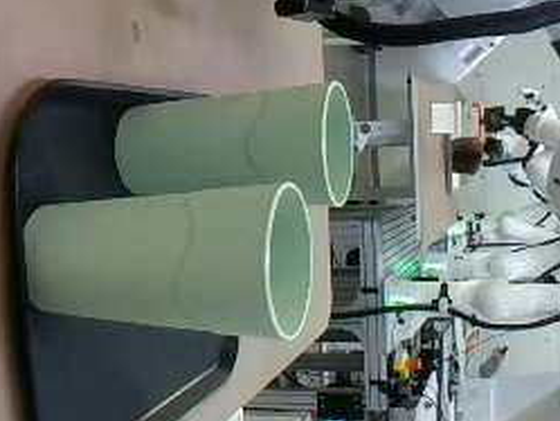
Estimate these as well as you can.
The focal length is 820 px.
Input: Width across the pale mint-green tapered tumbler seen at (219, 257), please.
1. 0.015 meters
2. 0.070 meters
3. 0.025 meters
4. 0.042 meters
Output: 2
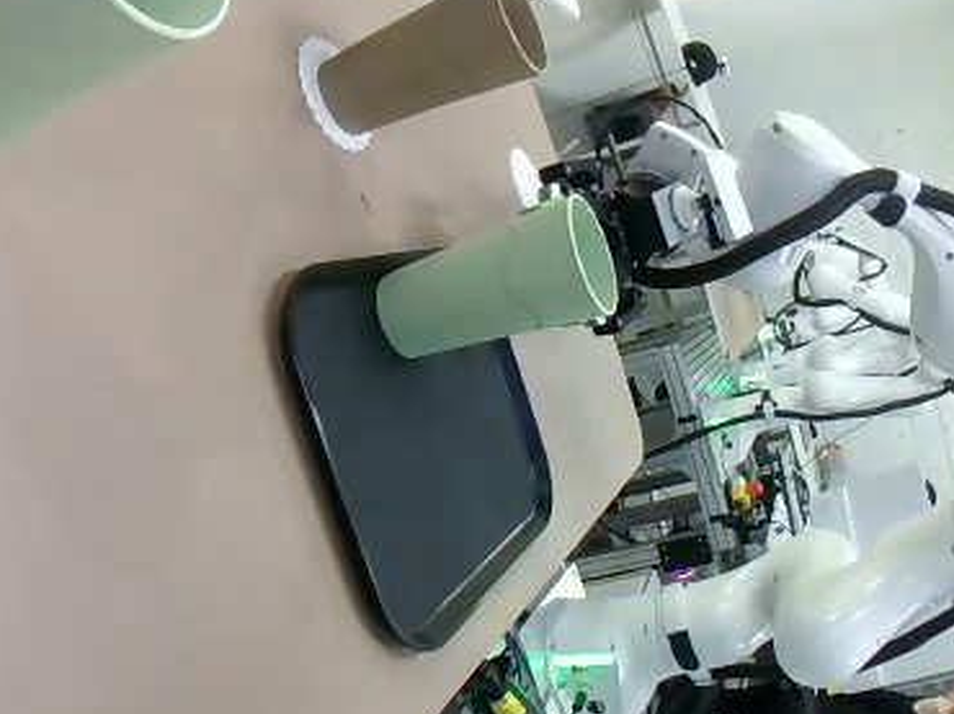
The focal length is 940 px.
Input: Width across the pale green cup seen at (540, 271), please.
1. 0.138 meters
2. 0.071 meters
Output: 2
